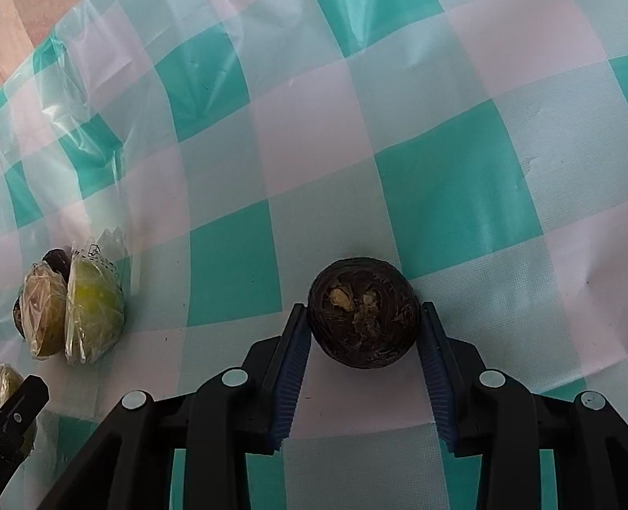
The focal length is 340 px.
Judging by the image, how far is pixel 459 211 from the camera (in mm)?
118

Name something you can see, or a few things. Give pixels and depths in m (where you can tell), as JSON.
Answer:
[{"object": "wrapped halves", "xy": [71, 312]}, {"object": "dark round fruit", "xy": [363, 312], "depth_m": 0.105}]

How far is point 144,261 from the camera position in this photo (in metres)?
0.201

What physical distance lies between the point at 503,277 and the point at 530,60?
87mm

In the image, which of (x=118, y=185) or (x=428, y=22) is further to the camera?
(x=118, y=185)

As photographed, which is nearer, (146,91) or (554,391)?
(554,391)

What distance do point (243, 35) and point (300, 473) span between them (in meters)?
0.208

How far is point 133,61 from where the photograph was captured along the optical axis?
172 millimetres

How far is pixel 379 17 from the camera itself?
0.437 ft

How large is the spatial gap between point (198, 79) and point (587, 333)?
9.00 inches

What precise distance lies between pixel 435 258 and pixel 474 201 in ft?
0.085

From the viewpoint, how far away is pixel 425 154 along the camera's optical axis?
4.95 inches

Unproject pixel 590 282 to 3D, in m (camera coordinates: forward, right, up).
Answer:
(0.092, 0.097, -0.012)

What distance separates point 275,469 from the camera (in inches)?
4.32

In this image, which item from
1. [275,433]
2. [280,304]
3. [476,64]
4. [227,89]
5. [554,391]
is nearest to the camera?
[275,433]

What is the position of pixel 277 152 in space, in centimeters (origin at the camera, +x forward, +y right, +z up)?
(16.5, -1.9, 5.1)

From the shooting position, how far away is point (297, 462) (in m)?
0.109

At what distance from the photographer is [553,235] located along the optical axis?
100 mm
